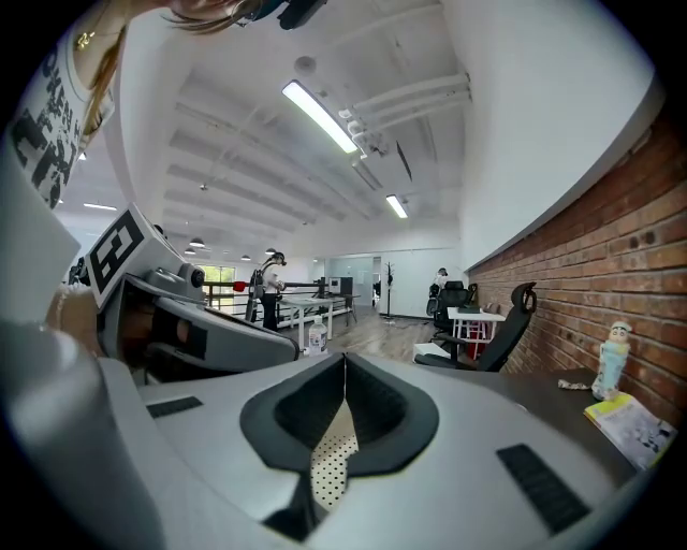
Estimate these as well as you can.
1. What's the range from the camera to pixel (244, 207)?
4.61 meters
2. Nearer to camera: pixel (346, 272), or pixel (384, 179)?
Pixel (384, 179)
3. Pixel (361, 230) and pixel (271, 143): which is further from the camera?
Pixel (361, 230)
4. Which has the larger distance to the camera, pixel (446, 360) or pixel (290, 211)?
Pixel (290, 211)
